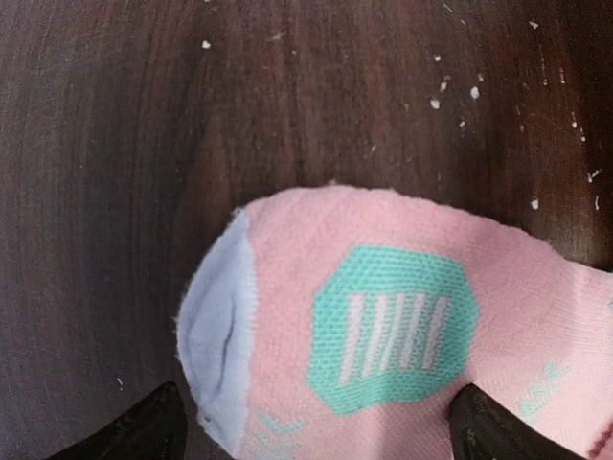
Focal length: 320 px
[request] Tell me how to nudge the arm so it's aiming right at the pink sock near (346, 307). Give it in cm.
[reply] 0.7 to the right and 3.4 up
[request] The pink sock near (346, 307): still ahead of the fingertips after they advance 2 cm in the direction they face?
[reply] No.
